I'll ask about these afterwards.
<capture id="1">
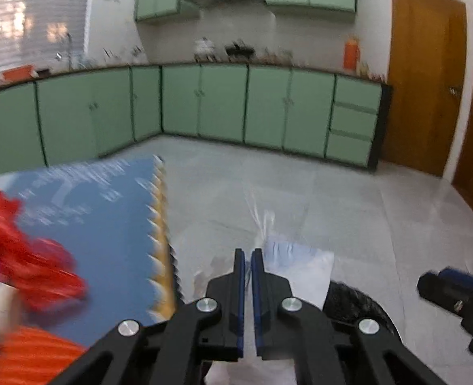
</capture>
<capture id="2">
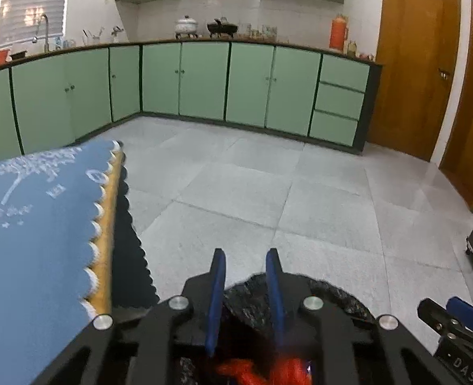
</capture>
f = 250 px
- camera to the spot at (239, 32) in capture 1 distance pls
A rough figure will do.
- 2.3 m
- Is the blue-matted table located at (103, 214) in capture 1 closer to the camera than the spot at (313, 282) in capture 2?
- yes
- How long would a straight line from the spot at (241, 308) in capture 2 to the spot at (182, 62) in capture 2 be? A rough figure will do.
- 2.2 m
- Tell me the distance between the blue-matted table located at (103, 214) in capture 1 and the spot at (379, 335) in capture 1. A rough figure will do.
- 0.3 m
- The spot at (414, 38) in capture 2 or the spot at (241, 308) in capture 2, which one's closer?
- the spot at (241, 308) in capture 2
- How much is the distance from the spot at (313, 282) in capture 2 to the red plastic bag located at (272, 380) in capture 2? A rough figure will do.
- 0.2 m
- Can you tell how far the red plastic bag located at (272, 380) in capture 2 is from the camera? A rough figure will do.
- 0.4 m
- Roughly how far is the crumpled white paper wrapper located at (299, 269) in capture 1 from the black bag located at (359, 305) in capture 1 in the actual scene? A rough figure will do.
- 0.4 m
